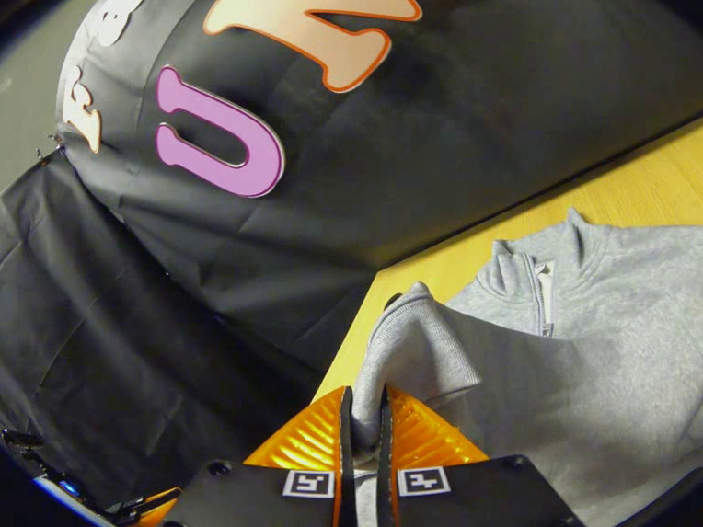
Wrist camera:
1. farther from camera: the spot at pixel <355, 406> or the spot at pixel <403, 138>? Answer in JSON.
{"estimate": "spot at pixel <403, 138>"}
2. From the camera's viewpoint, is the spot at pixel <247, 106> closer in than the spot at pixel <175, 275>? Answer in JSON.
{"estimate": true}
3. Depth comparison between the spot at pixel <165, 339> and the spot at pixel <436, 395>: which is farther? Answer in JSON.
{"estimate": "spot at pixel <165, 339>"}
4. What's the depth to the spot at pixel <437, 349> (cm)? Roughly is fine. Answer in JSON.
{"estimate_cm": 12}
5. What's the distance between the spot at pixel <403, 138> and the spot at pixel <165, 339> (cm)? Roughly is fine. Answer in JSON.
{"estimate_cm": 87}
